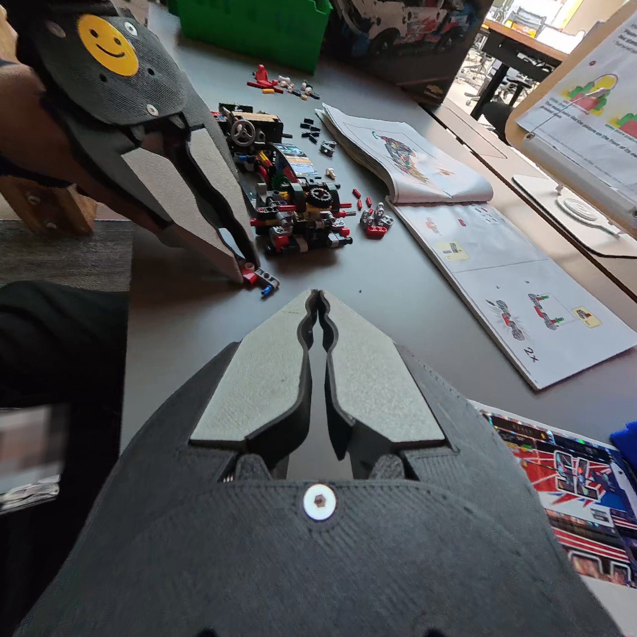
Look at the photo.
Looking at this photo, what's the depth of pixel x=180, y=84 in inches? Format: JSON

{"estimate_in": 6.6}

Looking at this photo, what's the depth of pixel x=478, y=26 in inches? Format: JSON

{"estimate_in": 23.9}

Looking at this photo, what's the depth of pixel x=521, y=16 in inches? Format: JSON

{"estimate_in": 85.2}

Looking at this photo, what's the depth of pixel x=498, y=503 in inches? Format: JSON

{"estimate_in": 2.1}

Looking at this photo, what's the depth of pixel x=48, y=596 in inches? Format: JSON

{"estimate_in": 1.7}

